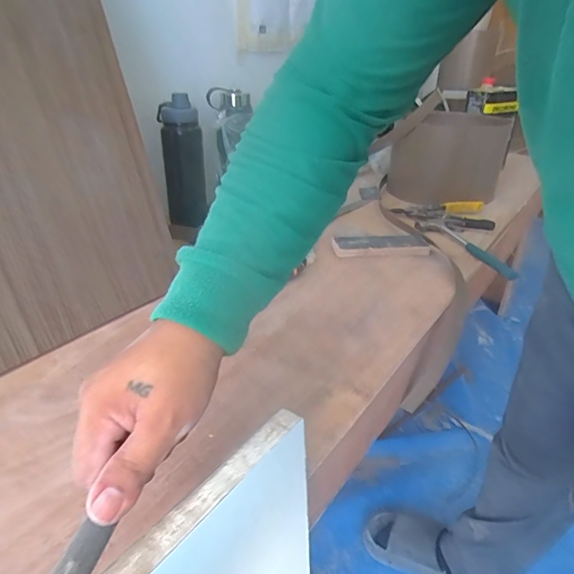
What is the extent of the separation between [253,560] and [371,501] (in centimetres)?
84.5

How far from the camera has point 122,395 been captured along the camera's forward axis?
253 mm

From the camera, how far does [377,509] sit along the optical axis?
3.373 feet

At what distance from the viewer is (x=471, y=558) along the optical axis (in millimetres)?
841

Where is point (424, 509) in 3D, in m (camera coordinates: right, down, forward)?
(0.329, 0.531, 1.040)

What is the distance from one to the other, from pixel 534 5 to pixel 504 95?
1.26 m

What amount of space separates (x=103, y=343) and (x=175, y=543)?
1.262ft

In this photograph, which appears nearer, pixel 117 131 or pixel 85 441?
pixel 85 441

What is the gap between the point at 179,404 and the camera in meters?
0.26

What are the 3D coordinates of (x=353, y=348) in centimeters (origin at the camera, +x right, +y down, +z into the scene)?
(8.6, 7.9, 56.2)

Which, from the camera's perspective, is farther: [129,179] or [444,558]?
[444,558]

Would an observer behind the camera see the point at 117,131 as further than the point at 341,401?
Yes

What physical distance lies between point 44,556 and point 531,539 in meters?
0.78

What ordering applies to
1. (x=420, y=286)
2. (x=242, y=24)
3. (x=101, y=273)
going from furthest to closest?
(x=242, y=24) > (x=420, y=286) > (x=101, y=273)

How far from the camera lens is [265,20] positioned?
99.9cm

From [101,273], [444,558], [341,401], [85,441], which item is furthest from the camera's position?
[444,558]

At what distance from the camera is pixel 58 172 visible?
533 mm

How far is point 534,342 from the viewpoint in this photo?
1.958ft

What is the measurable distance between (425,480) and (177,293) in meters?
1.04

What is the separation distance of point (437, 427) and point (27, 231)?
1.20m

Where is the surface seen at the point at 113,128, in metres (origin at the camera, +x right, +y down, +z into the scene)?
(-0.232, -0.213, 0.584)

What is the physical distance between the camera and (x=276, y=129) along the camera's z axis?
1.101 feet

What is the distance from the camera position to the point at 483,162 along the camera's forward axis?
111.9cm
